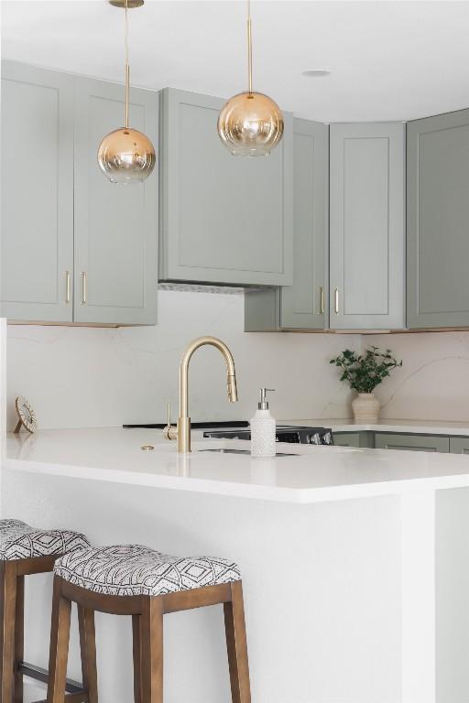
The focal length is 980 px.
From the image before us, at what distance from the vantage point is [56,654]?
8.19 feet

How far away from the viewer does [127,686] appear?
113 inches

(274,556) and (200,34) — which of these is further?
(200,34)

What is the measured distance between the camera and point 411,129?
4.65m

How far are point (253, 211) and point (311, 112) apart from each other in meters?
0.55

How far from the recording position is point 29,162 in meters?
3.77

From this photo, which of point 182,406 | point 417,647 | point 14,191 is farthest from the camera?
point 14,191

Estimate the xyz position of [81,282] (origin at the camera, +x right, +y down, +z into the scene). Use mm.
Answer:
(-611, -275, 3900)

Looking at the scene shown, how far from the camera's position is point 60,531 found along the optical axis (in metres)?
2.91

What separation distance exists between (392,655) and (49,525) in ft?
4.53

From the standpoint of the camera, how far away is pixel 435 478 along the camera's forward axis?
2156 millimetres

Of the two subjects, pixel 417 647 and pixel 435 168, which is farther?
pixel 435 168

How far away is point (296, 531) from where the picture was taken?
2379 millimetres

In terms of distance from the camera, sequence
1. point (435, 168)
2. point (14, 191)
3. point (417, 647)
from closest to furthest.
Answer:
point (417, 647), point (14, 191), point (435, 168)

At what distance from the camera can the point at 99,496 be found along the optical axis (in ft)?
9.77

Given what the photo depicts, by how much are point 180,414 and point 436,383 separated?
7.73 ft

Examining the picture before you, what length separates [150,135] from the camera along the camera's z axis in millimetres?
4078

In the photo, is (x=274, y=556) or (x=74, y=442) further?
(x=74, y=442)

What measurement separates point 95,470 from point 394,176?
274cm

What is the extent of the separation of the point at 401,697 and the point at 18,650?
1304 millimetres

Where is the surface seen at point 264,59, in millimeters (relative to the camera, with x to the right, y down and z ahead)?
(112, -1103, 3693)

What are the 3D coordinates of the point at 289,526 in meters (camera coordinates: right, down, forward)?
(0.14, 0.43, 2.39)

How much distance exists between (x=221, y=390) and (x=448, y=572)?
2571 millimetres
